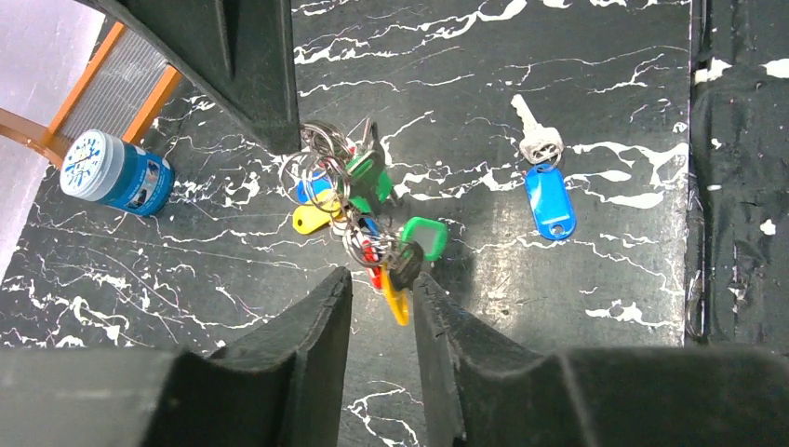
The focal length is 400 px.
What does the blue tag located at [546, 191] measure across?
Roughly 2.1 cm.
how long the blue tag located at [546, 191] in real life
Roughly 4.8 cm.
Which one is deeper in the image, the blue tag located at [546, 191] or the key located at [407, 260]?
The blue tag.
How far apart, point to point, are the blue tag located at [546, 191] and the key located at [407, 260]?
Roughly 10.9 cm.
